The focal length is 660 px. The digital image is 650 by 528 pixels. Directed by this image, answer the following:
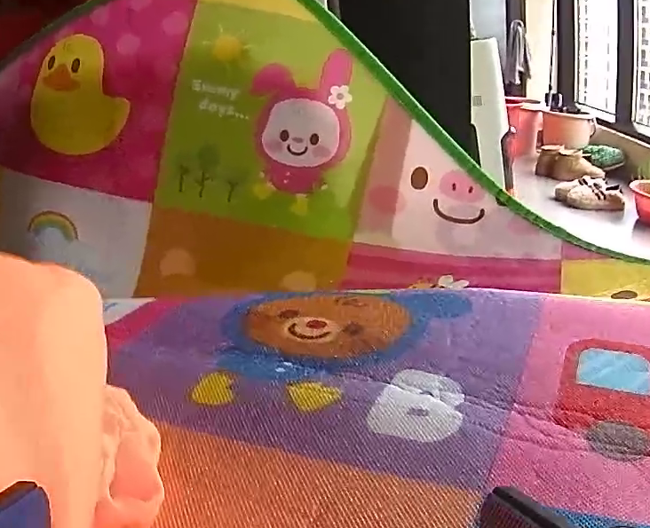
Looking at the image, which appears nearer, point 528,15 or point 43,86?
point 43,86

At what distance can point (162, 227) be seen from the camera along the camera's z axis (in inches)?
24.21

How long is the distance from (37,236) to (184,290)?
0.527 feet

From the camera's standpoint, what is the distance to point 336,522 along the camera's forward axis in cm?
21.1

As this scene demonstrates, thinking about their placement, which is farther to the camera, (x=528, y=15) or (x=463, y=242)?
(x=528, y=15)

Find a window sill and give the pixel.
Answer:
(646, 241)

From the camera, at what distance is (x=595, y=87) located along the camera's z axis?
3.43 meters

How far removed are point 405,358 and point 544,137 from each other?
3.26m

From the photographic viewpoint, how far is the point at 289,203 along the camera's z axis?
0.62m

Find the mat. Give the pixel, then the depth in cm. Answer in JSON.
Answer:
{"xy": [432, 410], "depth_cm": 26.3}

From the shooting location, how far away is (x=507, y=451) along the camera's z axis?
238mm

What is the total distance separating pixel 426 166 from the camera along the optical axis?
63.4 cm

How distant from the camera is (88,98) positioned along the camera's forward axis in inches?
23.13

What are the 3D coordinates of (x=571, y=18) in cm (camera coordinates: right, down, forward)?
(143.3, -143.8, 347.1)

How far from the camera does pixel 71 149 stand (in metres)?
0.60

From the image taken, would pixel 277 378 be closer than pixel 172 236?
Yes

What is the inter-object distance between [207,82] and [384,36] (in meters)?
0.61

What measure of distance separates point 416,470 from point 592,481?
0.07 m

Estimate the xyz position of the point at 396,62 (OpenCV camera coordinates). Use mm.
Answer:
(130, -358, 1138)
